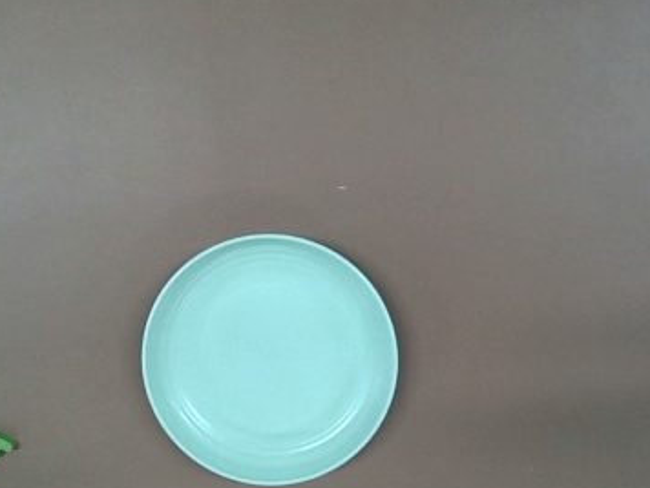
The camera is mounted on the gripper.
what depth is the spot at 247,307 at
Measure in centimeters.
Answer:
56 centimeters or so.
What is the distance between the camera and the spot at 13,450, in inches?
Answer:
Estimated at 23 inches.
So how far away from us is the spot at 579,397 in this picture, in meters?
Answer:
That's 0.56 meters.
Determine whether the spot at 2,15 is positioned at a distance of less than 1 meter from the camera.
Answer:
yes
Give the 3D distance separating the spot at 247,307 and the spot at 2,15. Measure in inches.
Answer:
The distance is about 12 inches.
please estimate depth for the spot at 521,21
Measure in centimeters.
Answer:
Looks like 54 centimeters.
